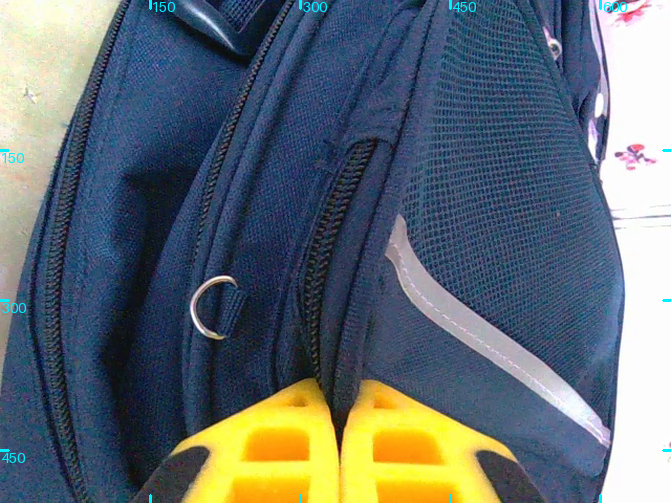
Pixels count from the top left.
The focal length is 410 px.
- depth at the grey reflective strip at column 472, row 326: 113 millimetres
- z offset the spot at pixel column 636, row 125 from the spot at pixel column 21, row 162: 383 millimetres
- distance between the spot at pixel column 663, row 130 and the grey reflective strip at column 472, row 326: 578 millimetres
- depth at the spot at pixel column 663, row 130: 515 millimetres
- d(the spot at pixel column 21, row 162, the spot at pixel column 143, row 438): 96 millimetres
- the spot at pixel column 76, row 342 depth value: 119 millimetres
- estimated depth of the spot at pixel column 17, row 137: 132 millimetres
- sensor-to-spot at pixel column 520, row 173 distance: 124 millimetres
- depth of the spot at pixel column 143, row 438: 124 millimetres
